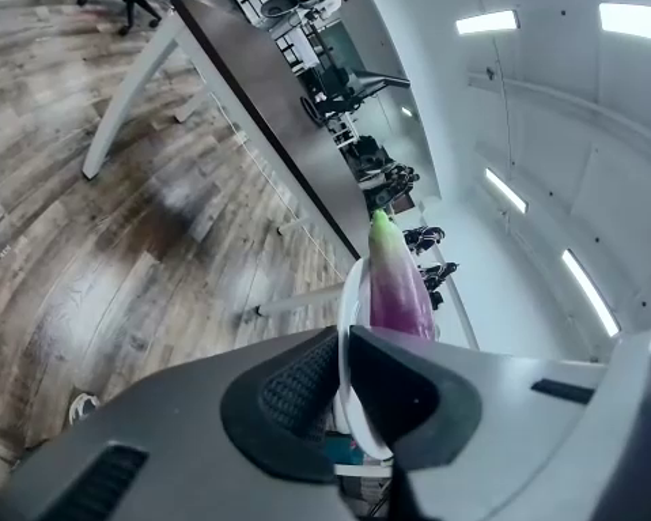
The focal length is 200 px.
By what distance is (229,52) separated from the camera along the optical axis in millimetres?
327

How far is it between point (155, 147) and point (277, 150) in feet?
3.053

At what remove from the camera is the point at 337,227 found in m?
0.671

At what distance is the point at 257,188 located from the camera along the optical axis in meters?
1.603

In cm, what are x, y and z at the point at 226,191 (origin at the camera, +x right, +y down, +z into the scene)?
(-68.0, -45.2, 127.7)

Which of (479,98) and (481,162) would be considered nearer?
(479,98)

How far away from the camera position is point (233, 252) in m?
1.221

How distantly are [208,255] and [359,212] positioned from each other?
0.850 meters

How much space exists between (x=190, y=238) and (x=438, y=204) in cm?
564.9

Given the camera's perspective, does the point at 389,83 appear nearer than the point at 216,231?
Yes

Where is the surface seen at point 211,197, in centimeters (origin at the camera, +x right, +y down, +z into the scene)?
(-71.3, -36.7, 115.4)

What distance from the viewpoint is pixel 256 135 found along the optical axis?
17.46 inches

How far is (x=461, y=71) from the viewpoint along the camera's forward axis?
8.192 feet

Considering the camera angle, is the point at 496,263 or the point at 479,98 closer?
the point at 479,98

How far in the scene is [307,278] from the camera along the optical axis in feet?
6.251

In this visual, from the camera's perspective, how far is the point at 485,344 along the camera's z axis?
3.197m

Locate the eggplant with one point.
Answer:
[398,290]

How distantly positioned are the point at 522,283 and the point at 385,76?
15.304 ft
